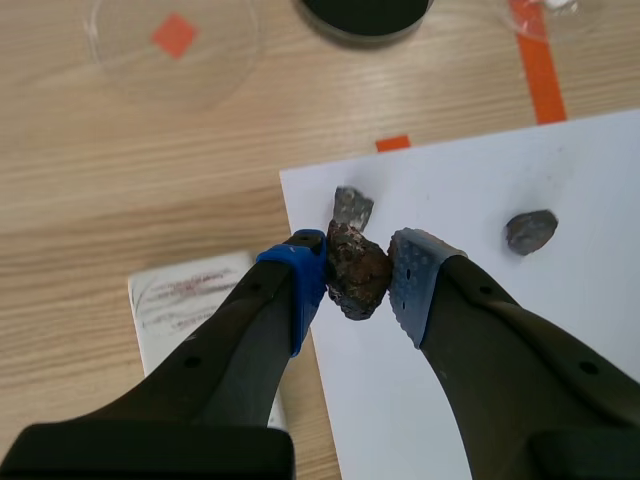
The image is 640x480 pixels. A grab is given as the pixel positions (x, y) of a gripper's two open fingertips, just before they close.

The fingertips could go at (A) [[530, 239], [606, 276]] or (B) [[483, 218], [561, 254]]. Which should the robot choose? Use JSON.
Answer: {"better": "B", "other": "finger_hits_object"}

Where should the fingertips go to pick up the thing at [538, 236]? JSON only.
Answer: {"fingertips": [[518, 195], [534, 272]]}

